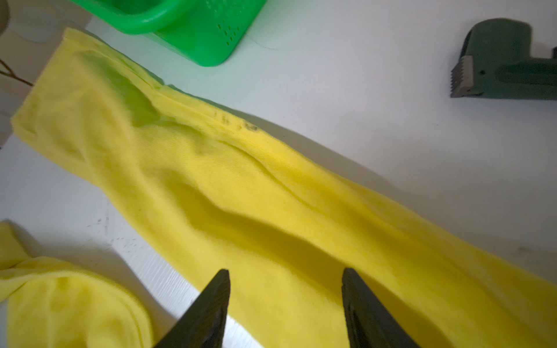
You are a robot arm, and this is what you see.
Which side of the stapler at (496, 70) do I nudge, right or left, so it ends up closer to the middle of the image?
right

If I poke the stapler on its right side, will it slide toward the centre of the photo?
yes

